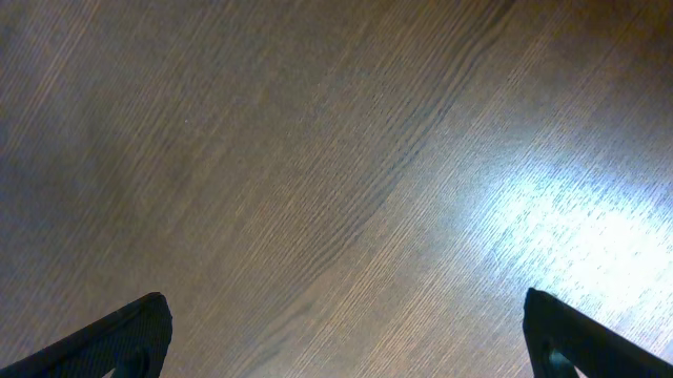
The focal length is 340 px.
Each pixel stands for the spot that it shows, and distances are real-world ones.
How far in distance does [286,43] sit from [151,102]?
0.119 m

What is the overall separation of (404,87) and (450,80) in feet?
0.126

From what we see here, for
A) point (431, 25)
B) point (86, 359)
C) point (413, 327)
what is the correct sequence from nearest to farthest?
point (86, 359), point (431, 25), point (413, 327)

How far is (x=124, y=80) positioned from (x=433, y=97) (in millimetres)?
251

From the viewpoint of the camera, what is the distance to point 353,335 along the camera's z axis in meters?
0.297

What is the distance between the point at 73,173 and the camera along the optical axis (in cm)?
28.0

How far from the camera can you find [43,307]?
291 millimetres

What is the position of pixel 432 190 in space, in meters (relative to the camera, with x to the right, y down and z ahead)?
(0.083, 0.002, 0.286)

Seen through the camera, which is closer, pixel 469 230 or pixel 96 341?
pixel 96 341

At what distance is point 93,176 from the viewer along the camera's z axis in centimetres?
28.1

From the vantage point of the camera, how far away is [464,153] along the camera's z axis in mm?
283

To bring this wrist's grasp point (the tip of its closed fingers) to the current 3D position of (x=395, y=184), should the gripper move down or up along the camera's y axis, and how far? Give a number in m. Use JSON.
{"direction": "up", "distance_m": 0.038}

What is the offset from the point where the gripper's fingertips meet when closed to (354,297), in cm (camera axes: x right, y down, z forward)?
(1.9, 6.0, 19.9)

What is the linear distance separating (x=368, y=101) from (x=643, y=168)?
0.241 m

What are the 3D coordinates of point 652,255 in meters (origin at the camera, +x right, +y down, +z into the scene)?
(0.279, 0.060, 0.295)

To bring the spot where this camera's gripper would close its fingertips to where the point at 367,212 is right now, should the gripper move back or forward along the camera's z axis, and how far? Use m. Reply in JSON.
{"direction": "forward", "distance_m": 0.192}

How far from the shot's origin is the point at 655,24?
0.275m

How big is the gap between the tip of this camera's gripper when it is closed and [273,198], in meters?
0.198

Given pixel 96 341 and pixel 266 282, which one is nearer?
pixel 96 341

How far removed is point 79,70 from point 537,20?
37.2 centimetres

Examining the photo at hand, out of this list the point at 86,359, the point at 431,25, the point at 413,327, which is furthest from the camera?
the point at 413,327

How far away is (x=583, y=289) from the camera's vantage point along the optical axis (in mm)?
297

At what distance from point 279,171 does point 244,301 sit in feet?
0.383

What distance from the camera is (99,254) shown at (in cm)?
28.7

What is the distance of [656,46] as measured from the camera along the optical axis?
277 millimetres

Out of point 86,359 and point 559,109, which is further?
point 559,109

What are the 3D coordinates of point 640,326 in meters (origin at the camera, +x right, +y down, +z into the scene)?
(0.274, 0.123, 0.302)
